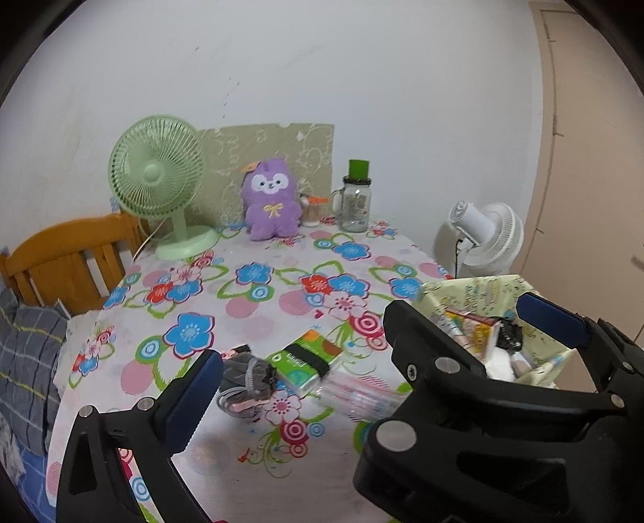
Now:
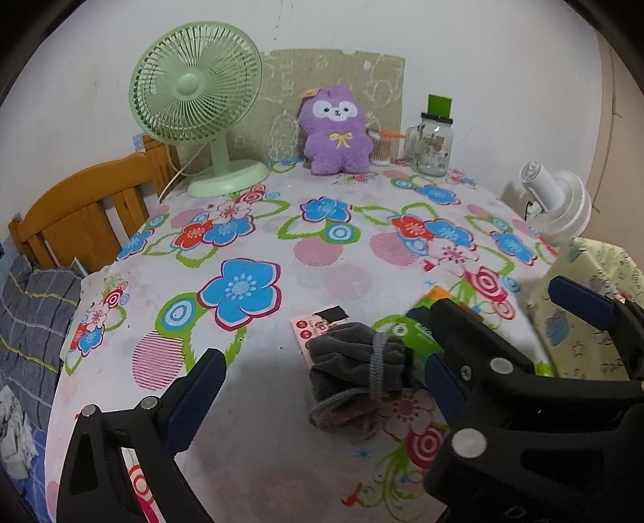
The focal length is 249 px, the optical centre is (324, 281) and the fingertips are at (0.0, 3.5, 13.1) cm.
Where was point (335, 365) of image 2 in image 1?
[229, 374]
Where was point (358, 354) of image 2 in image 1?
[241, 368]
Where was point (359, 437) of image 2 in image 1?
[249, 420]
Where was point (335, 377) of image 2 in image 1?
[229, 380]
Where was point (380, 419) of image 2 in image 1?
[263, 411]
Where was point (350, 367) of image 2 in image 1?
[236, 375]
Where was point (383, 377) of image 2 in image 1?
[253, 381]
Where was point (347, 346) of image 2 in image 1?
[236, 364]
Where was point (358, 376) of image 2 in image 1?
[240, 380]
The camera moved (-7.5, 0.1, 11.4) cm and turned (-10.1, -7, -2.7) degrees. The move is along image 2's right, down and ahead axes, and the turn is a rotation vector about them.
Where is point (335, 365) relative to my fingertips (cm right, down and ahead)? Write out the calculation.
Match in image 1: (229, 374)
Lens distortion: too large to triangulate
Depth ≈ 12.7 cm
Right of the camera ≈ 0.6 cm
Down from the camera ≈ 4.5 cm
Offset = (right, down, depth) − fingertips = (0.6, 4.5, 12.7) − (0.0, 3.5, 13.1) = (0.6, 1.0, -0.4) cm
Between the fingers? yes
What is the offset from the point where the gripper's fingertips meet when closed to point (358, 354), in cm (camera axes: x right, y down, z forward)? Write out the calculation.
Match in image 1: (241, 368)
Lens distortion: too large to triangulate
Depth ≈ 12.9 cm
Right of the camera = (x − centre x) × depth / focal length = (358 − 324) × 12.9 / 249 = 1.8 cm
Down from the camera = (y − centre y) × depth / focal length = (354 − 281) × 12.9 / 249 = 3.8 cm
Offset = (right, down, depth) − fingertips = (1.8, 3.8, 12.9) − (0.0, 3.5, 13.1) = (1.8, 0.3, -0.2) cm
Between the fingers? yes
